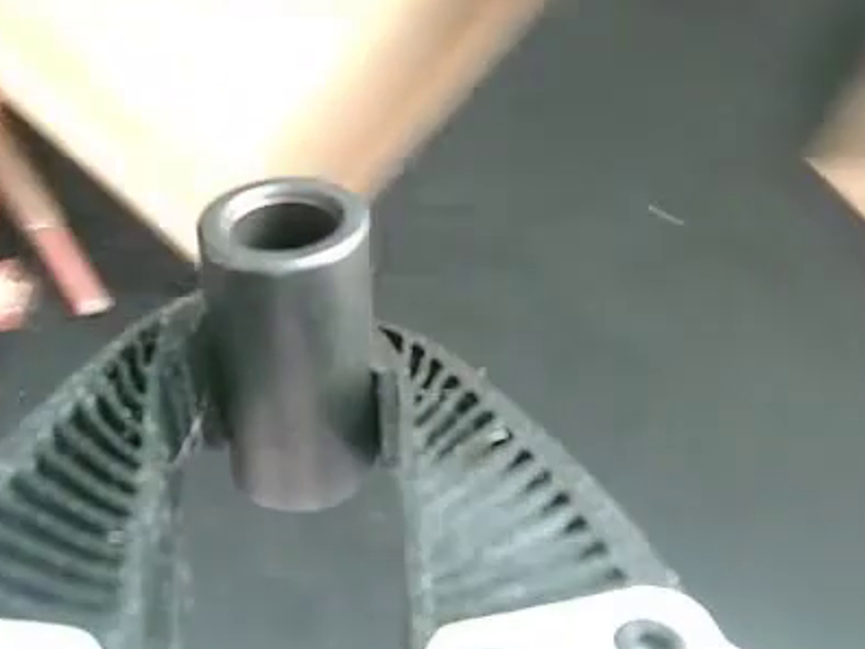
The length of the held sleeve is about 1.7 inches.
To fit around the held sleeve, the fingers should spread 0.8 inches.
